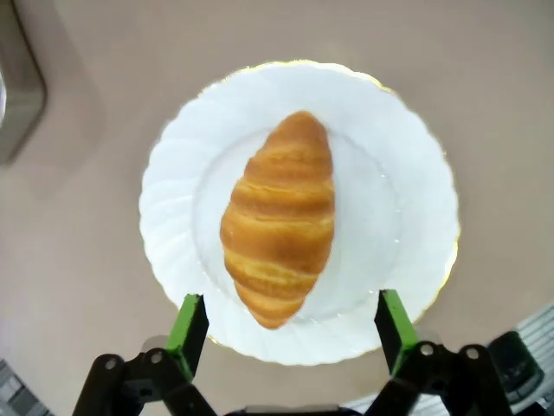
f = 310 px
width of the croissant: 6.2 cm
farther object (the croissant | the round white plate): The round white plate
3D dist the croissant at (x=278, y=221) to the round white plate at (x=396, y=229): 8.4 cm
